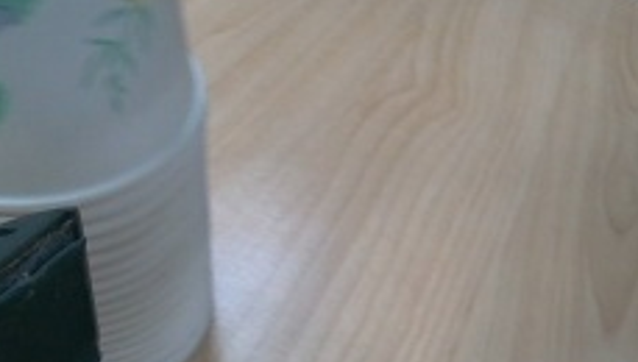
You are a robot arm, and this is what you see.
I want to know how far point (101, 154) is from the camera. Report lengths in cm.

Approximately 12.6 centimeters

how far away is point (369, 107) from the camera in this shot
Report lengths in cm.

Approximately 31.2 centimeters

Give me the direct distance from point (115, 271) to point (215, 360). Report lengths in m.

Approximately 0.073 meters

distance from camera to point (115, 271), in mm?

Approximately 150 millimeters

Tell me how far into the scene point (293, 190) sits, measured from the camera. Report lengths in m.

Approximately 0.267 meters

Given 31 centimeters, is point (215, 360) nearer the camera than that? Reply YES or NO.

YES

